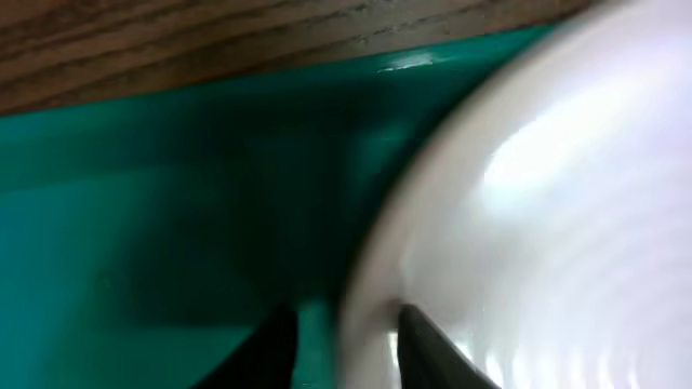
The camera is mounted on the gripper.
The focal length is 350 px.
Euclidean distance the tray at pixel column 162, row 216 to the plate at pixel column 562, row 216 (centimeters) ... 10.2
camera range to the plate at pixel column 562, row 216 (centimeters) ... 8.9
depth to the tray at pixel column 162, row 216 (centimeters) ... 9.0
